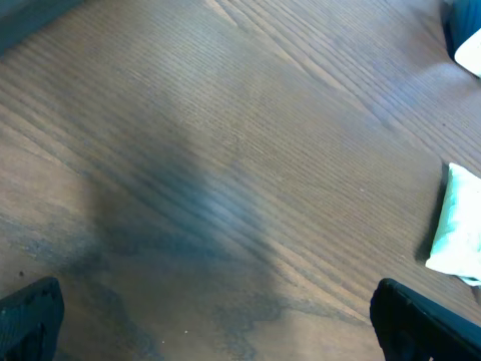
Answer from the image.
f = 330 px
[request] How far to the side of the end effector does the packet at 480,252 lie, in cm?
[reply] right: 20.0 cm
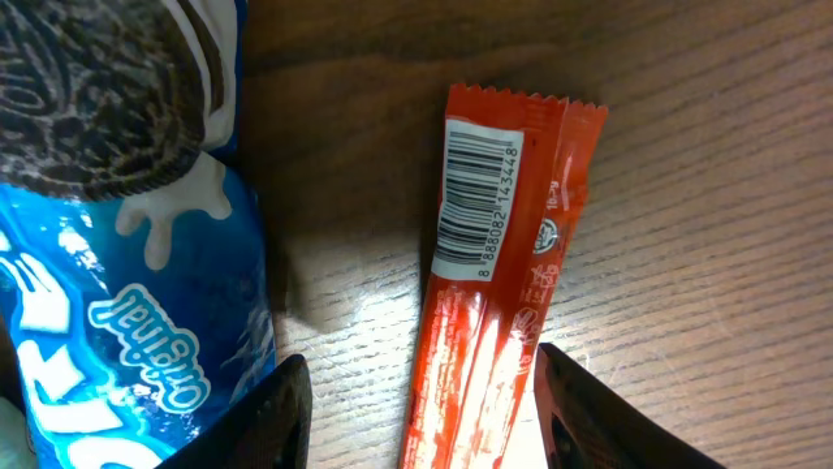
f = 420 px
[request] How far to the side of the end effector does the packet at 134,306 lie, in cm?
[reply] left: 4.5 cm
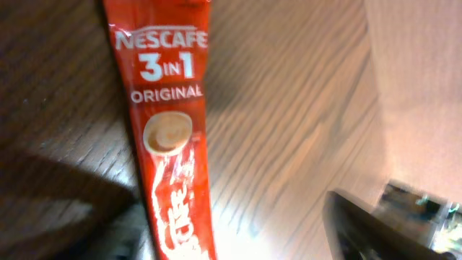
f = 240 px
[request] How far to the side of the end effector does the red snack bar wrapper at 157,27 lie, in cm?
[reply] left: 2.3 cm
